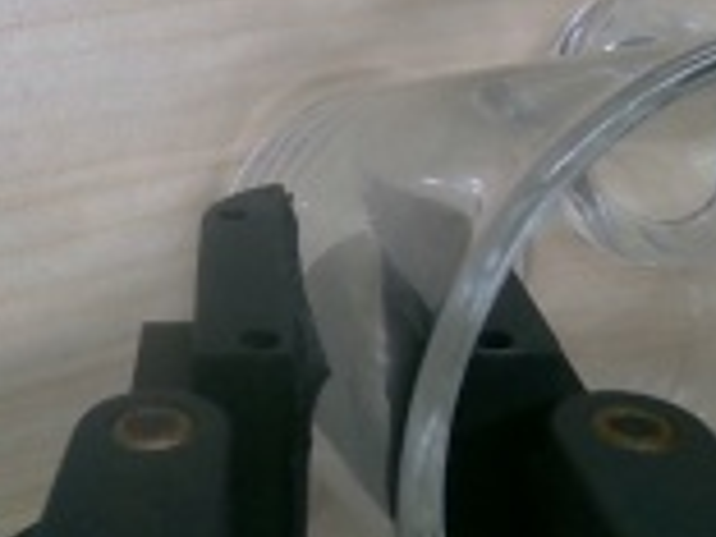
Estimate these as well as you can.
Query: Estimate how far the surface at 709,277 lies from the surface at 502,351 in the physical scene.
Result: 160 mm.
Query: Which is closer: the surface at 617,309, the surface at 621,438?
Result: The surface at 621,438.
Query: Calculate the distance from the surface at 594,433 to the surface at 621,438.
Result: 2 mm.
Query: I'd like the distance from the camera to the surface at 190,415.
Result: 74 mm.
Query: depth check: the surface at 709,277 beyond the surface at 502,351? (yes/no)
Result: Yes.
